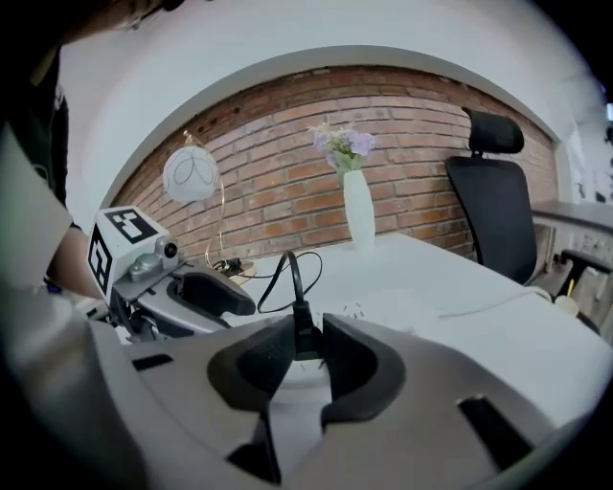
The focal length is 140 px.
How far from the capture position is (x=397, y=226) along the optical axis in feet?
1.605

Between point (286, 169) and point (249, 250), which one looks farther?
point (249, 250)

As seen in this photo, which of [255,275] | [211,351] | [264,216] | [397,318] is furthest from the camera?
[264,216]

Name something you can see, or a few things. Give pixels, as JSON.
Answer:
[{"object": "black plug", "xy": [304, 332]}, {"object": "black office chair", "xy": [498, 215]}]

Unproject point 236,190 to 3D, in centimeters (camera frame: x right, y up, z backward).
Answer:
(-28.6, 21.1, -51.9)

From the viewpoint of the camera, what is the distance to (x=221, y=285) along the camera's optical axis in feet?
0.531

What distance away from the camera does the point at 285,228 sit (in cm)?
53.4

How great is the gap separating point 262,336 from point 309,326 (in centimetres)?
4.5

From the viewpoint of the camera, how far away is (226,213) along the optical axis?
54.5 centimetres

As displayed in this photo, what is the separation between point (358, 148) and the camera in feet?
0.939

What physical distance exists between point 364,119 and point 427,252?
1.630 feet

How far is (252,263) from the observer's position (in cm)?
41.4

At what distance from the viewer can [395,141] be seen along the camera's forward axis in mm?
417

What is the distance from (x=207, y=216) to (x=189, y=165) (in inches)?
15.32

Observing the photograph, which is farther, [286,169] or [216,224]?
[216,224]

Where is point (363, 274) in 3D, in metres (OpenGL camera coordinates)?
(0.104, -0.057, -0.262)

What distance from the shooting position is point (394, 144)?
16.57 inches

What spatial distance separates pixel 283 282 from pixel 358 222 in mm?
238
